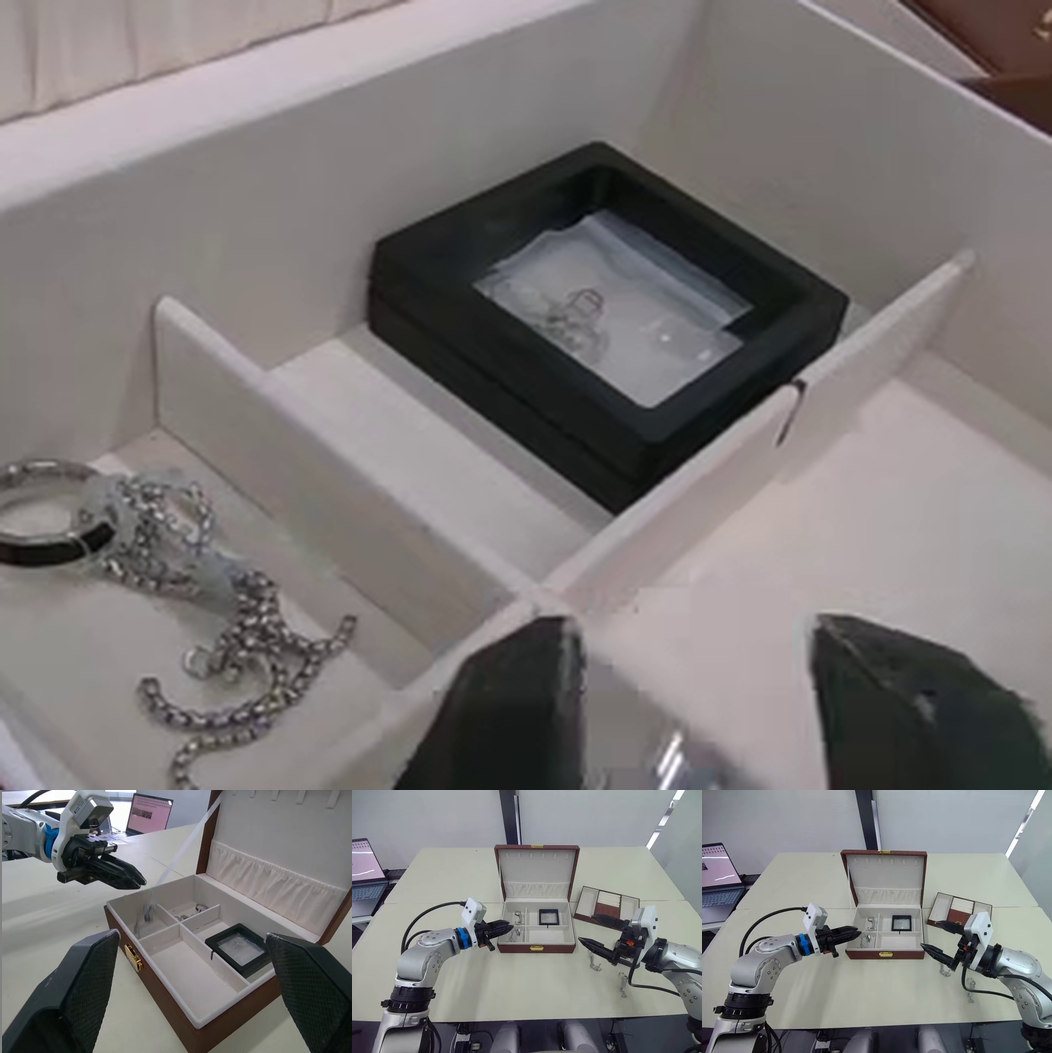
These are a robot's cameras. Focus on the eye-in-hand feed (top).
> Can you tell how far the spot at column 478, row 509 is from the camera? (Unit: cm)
22.3 cm
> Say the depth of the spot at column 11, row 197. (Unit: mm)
180 mm
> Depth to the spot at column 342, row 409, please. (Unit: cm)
23.4 cm
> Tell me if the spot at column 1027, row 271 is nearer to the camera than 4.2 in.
no
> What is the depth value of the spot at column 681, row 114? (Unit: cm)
29.6 cm
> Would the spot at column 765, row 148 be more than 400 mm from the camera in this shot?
no
